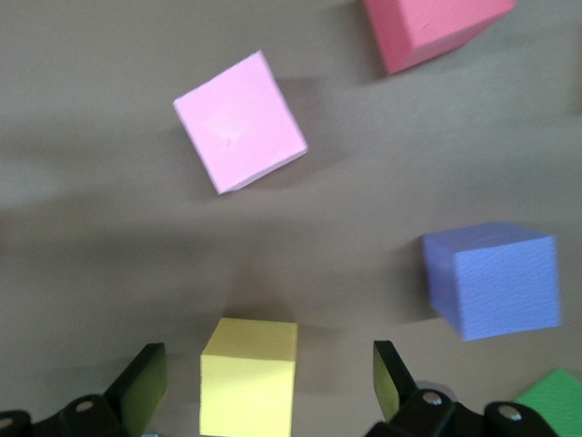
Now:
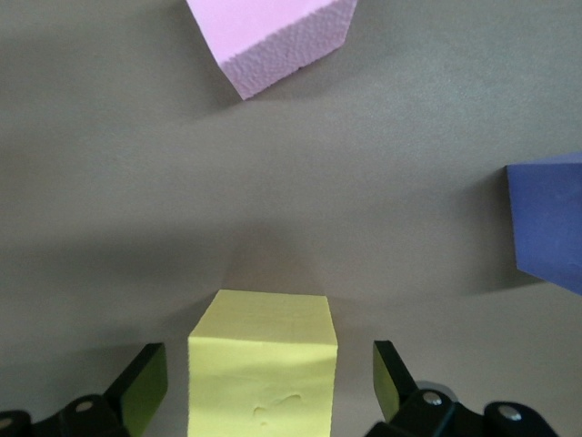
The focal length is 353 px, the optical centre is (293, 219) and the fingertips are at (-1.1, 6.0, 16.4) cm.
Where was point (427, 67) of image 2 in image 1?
[364, 168]
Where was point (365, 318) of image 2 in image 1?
[324, 338]
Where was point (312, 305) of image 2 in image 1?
[285, 330]
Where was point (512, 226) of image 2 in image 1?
[426, 277]
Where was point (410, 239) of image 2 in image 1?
[356, 284]
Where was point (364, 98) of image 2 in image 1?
[321, 189]
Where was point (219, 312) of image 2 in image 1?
[221, 336]
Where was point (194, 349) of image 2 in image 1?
[204, 363]
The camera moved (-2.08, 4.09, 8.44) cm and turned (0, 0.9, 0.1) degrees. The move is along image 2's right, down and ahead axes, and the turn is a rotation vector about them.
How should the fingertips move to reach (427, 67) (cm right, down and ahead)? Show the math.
In image 1: (364, 168)
Lens distortion: small
With the camera's turn undone = (364, 168) rotated by (0, -0.9, -0.1) degrees = (358, 168)
Disparity in y = 168 - 67 = 101 px
Pixels from centre = 168 - 219 = -51 px
Depth = (focal length × move down - pixels from centre × move ahead) / disparity = (353 × 4.09 - (-51) × 8.44) / 101 = (1443.77 - (-430.44)) / 101 = 1874.21 / 101 = 18.6 cm
Right of the camera = (x - centre x) × depth / focal length = (427 - 293) × 18.6 / 353 = 7.1 cm
Down from the camera = (y - centre y) × depth / focal length = (67 - 219) × 18.6 / 353 = -8.0 cm
From the fingertips = (right, down, depth) - fingertips = (7.1, -8.0, 18.6) - (-1.1, 6.0, 16.4) = (8.2, -14.0, 2.2) cm
Between the fingers? no
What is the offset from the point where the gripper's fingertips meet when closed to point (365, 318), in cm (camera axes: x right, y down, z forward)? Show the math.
In image 1: (324, 338)
Lens distortion: small
With the camera's turn undone = (324, 338) rotated by (0, -0.9, -0.1) degrees = (319, 338)
Disparity in x = 319 - 365 = -46 px
Pixels from centre = 319 - 293 = 26 px
Depth = (focal length × move right - pixels from centre × move ahead) / disparity = (353 × (-2.08) - 26 × 8.44) / (-46) = (-734.24 - 219.44) / (-46) = -953.68 / (-46) = 20.7 cm
Right of the camera = (x - centre x) × depth / focal length = (365 - 293) × 20.7 / 353 = 4.2 cm
Down from the camera = (y - centre y) × depth / focal length = (318 - 219) × 20.7 / 353 = 5.8 cm
From the fingertips = (right, down, depth) - fingertips = (4.2, 5.8, 20.7) - (-1.1, 6.0, 16.4) = (5.3, -0.2, 4.3) cm
Between the fingers? no
